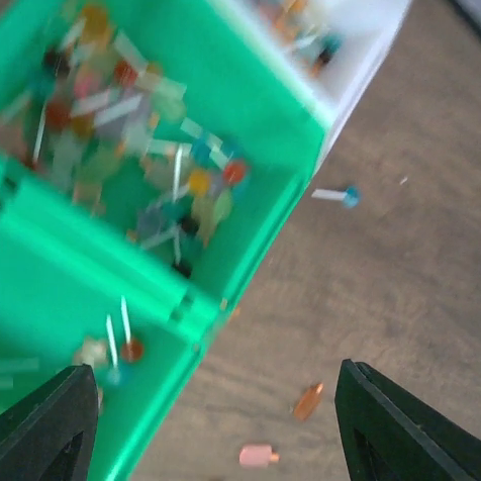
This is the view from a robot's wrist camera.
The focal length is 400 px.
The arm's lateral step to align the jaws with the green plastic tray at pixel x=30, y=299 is 10.6 centimetres to the left.
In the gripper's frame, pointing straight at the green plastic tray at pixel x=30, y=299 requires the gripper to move down.
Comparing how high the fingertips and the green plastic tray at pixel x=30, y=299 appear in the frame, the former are lower.
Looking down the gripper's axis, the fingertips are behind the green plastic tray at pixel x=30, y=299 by 11.9 centimetres.
